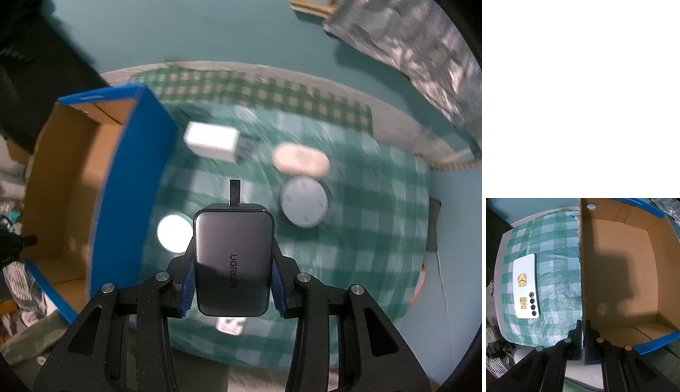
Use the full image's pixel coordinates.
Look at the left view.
the grey UGREEN charger located at x=232, y=256 → the bright white disc located at x=175, y=233 length (inches) = 4.2
the cream oval case located at x=301, y=158 → the white plug adapter located at x=212, y=144 length (inches) = 4.3
point x=137, y=65 → the grey round puck located at x=304, y=200 length (inches) = 38.7
point x=343, y=101 → point x=336, y=181 length (inches) = 22.8
point x=287, y=270 → point x=385, y=269 length (inches) = 10.0
point x=124, y=254 → point x=344, y=230 length (inches) = 11.4
measured depth of the bright white disc located at x=175, y=233 (inches) = 7.1
